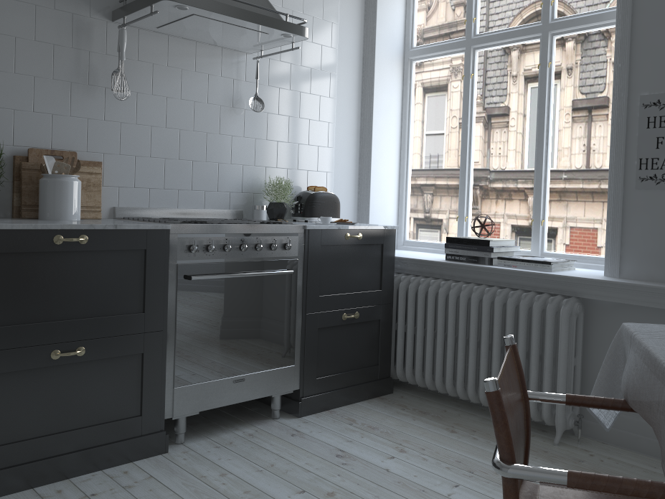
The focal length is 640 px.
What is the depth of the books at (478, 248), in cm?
383.2
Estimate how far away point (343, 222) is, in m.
3.864
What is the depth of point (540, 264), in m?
3.559
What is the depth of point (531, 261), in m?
3.565
